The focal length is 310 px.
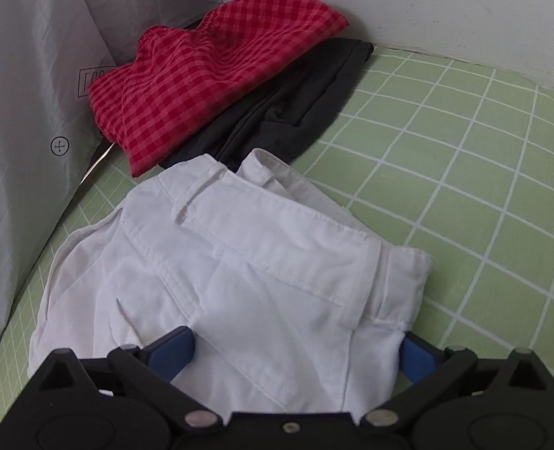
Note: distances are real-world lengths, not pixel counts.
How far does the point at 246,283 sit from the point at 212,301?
1.8cm

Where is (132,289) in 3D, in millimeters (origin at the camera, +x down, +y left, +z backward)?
(37, 88, -172)

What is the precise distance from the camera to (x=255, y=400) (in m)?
0.11

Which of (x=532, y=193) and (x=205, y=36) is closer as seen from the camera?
(x=532, y=193)

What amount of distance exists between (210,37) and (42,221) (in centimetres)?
32.9

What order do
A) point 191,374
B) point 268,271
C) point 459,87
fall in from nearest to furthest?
point 191,374, point 268,271, point 459,87

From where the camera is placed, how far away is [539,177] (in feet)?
0.50

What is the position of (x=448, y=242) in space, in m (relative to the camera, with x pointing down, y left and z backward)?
(0.008, -0.097, -0.159)

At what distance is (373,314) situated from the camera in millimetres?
123

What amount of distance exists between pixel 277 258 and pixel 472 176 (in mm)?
139

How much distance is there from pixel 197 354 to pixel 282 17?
317 millimetres

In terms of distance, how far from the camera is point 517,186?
156mm

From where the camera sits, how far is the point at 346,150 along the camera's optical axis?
0.747 ft

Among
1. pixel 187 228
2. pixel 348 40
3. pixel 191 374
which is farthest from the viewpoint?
pixel 348 40

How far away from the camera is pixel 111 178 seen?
37.5 centimetres

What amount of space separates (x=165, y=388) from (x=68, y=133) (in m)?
0.40

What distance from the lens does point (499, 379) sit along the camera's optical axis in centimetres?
5.8

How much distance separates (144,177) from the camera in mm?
329

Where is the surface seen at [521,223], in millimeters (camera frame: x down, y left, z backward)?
(-5, -145, -144)

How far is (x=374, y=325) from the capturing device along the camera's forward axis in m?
0.12

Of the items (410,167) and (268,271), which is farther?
(410,167)

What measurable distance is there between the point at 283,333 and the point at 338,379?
3.0 centimetres
